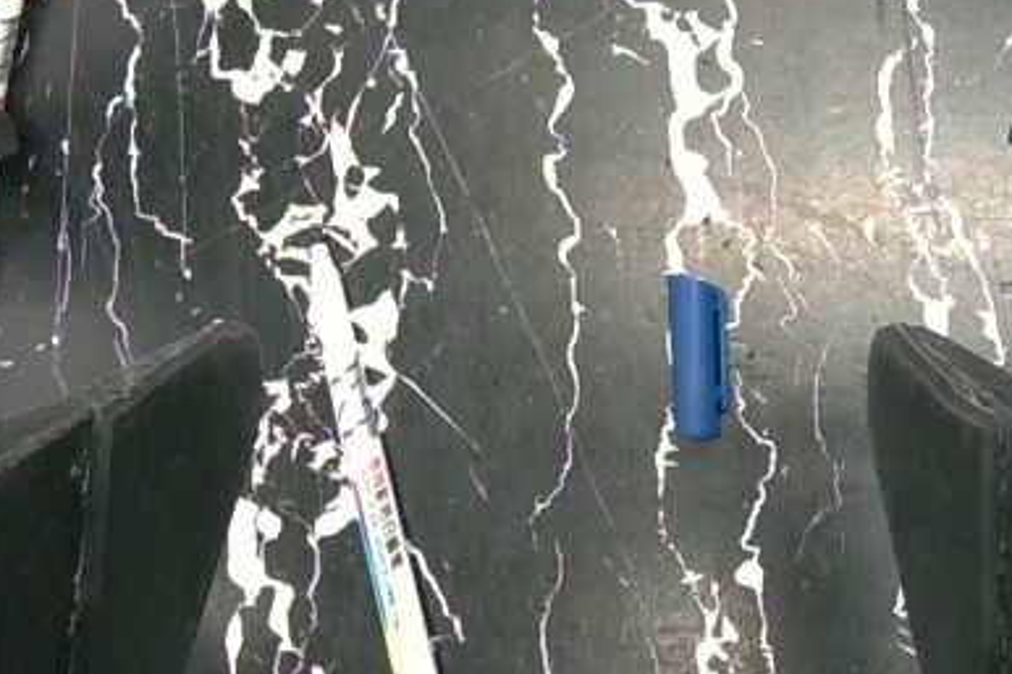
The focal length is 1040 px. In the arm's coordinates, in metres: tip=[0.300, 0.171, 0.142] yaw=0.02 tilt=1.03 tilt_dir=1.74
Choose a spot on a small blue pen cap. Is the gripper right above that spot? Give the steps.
Small blue pen cap: at (701, 355)
Spot straight below the gripper: (684, 354)
Gap right in the image ≈ 0.004 m
Gap up in the image ≈ 0.000 m
Image right, in the arm's axes = (cos(yaw), sin(yaw)) = (cos(0.02), sin(0.02)) = (1.000, 0.020)
Image up, in the arm's axes = (-sin(yaw), cos(yaw)) = (-0.020, 1.000)
Move = gap right * image right + gap up * image up = 0.004 * (1.000, 0.020) + 0.000 * (-0.020, 1.000) = (0.004, 0.000) m
New position = tip + move = (0.300, 0.171) + (0.004, 0.000) = (0.304, 0.171) m
Length of the move = sqrt(0.004^2 + 0.000^2) = 0.004 m
Lined up (within 0.02 m)? 0.004 < 0.02, so yes
